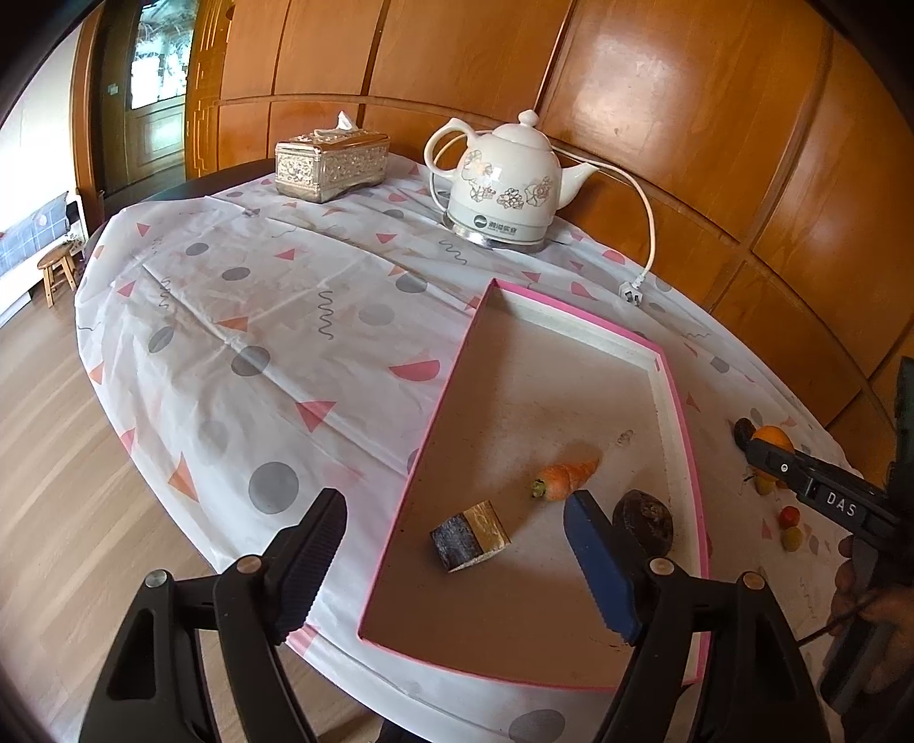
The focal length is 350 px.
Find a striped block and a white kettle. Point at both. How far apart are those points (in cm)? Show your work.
Striped block: pixel (470, 535), depth ≈ 14.8 cm
White kettle: pixel (503, 192), depth ≈ 37.6 cm
Difference in the image plane ≈ 31.8 cm
Depth difference = 37.6 - 14.8 = 22.8 cm
Distance = √(difference in the image plane² + depth difference²) = √(31.8² + 22.8²) = 39.1 cm
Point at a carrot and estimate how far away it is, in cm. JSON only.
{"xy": [566, 479], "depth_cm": 19.1}
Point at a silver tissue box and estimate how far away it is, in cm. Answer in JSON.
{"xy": [332, 163], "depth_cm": 41.4}
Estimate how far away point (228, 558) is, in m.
0.158
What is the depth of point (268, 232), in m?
0.360
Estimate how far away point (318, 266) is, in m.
0.323
